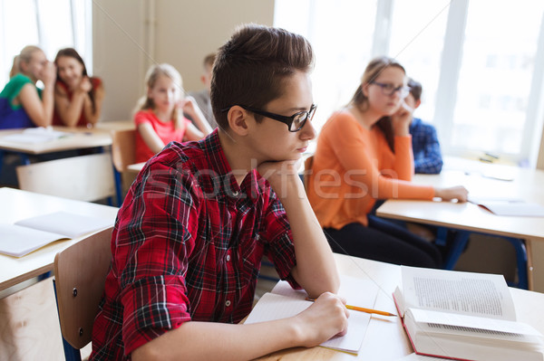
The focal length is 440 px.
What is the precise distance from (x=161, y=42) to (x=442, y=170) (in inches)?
113

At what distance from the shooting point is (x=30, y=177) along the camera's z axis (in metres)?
2.12

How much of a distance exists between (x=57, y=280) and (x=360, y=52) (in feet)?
10.3

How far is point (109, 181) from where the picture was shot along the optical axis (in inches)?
119

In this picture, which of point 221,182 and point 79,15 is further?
point 79,15

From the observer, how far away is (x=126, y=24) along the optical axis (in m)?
4.23

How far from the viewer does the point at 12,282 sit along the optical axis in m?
1.07

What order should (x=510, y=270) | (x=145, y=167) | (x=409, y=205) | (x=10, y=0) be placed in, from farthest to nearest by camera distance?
(x=10, y=0), (x=510, y=270), (x=409, y=205), (x=145, y=167)

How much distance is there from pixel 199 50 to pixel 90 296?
344 centimetres

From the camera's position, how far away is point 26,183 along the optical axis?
82.4 inches

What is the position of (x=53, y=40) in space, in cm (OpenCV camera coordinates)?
(-201, -130, 404)

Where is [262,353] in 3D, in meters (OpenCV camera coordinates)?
(-0.02, 0.30, 0.77)

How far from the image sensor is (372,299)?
3.36 feet

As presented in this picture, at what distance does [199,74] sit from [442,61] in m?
2.12

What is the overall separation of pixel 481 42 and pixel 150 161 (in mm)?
3036

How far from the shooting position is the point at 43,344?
1403 millimetres

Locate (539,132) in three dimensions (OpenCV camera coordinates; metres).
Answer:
(1.78, -0.32, 2.93)

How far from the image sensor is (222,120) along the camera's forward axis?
39.6 inches

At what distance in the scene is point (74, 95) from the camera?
3742 millimetres

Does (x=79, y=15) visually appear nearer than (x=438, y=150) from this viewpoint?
No

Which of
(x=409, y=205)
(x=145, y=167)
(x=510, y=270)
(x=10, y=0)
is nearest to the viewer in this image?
(x=145, y=167)

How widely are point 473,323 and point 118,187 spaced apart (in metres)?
2.72

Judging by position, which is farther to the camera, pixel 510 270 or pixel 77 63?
pixel 77 63
